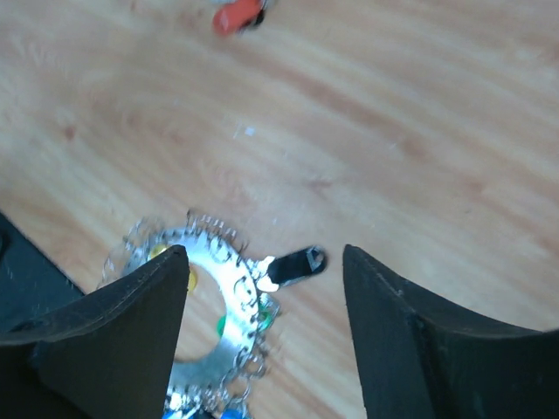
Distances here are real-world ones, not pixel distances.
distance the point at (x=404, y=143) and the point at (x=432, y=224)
~6.2 cm
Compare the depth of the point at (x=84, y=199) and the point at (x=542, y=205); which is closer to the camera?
the point at (x=542, y=205)
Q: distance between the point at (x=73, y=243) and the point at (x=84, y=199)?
~4.5 cm
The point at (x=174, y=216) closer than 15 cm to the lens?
no
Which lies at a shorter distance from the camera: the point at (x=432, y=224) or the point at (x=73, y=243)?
the point at (x=432, y=224)
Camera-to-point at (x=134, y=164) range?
~34.6 cm
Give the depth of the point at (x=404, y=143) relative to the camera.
~27.9 cm
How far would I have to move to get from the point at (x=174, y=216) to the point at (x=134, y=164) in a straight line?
~6.6 cm
